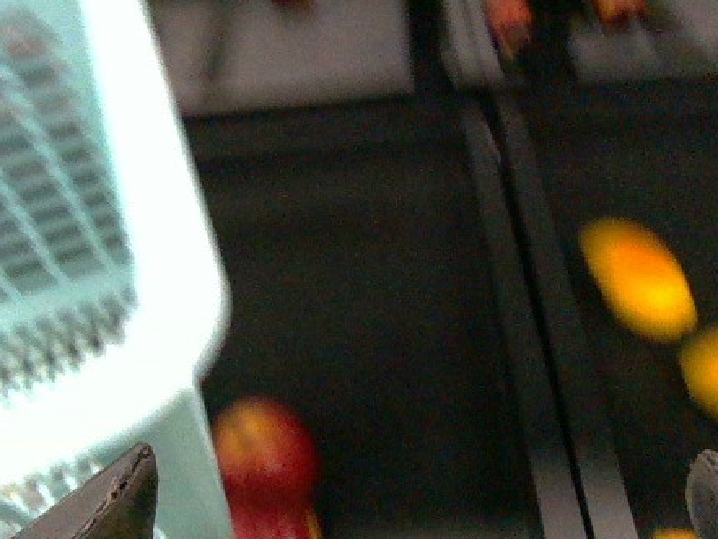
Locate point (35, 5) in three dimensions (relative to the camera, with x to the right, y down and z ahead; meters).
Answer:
(-0.141, -0.114, 0.292)

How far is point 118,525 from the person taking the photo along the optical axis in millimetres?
82

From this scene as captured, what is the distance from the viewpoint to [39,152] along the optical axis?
0.341 m

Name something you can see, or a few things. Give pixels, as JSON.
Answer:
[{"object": "divider", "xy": [564, 466]}]

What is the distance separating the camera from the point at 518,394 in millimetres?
488

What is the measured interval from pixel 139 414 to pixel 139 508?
0.201 ft

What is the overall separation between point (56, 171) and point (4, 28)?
0.251 feet

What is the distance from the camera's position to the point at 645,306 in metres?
0.549

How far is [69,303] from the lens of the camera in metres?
0.410

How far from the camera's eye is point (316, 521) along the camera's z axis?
457mm

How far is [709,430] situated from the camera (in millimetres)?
483

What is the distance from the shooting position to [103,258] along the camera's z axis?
0.399 metres

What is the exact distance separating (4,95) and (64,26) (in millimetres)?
50

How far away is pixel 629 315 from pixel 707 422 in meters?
0.112

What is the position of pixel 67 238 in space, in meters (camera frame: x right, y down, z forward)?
(-0.170, -0.018, 0.382)
